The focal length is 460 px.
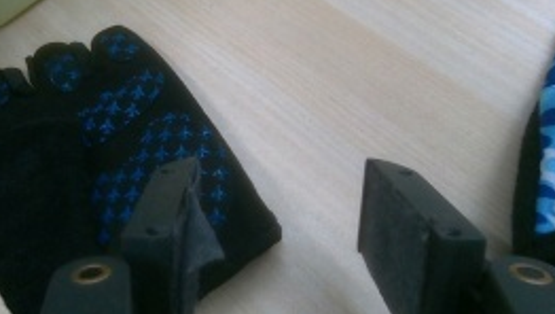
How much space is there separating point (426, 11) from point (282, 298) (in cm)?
12.2

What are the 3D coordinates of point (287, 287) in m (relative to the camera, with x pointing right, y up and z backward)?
(0.003, -0.038, -0.133)

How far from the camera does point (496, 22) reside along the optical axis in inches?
7.04

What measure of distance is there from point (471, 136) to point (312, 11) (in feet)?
0.25

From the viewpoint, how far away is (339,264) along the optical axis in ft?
0.45

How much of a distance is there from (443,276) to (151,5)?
0.527ft

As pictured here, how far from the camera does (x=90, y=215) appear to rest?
130 mm

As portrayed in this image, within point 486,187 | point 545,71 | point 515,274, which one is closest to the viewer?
point 515,274

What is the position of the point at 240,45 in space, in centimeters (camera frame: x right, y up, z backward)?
(-1.4, 4.2, -17.6)

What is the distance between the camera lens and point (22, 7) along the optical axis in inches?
7.18

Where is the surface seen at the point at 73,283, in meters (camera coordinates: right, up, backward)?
(-0.029, -0.018, -0.063)

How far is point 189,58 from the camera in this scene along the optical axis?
17.4 cm

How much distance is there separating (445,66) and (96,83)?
124 mm

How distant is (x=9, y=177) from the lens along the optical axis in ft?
0.44

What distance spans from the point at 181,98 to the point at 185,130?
0.55 inches

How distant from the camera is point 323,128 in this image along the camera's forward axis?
15.8cm

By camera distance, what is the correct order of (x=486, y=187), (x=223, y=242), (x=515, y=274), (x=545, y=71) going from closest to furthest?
1. (x=515, y=274)
2. (x=223, y=242)
3. (x=486, y=187)
4. (x=545, y=71)

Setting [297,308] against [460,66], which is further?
[460,66]

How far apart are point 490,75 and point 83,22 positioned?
0.515 feet

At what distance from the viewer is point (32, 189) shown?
0.13 m

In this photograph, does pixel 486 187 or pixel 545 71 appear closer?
pixel 486 187

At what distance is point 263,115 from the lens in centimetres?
16.1
